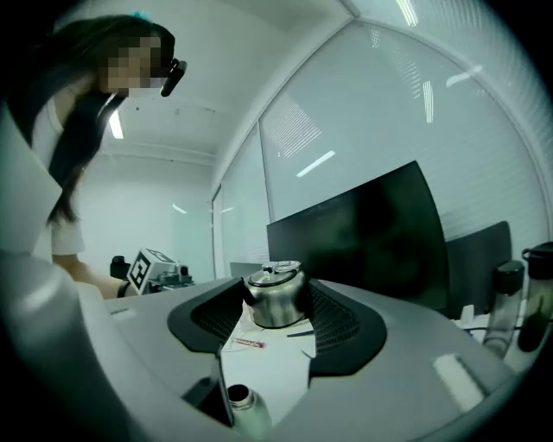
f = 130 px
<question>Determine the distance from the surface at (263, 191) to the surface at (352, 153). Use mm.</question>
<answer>Approximately 680 mm.</answer>
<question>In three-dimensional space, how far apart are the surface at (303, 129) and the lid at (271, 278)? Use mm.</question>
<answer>Estimated: 860 mm.</answer>
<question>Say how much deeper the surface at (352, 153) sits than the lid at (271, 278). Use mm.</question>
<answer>That's about 402 mm.</answer>
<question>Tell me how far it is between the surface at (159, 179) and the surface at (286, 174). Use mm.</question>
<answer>The distance is about 2977 mm.</answer>
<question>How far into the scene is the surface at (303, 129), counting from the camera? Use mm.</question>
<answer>About 705 mm from the camera.</answer>
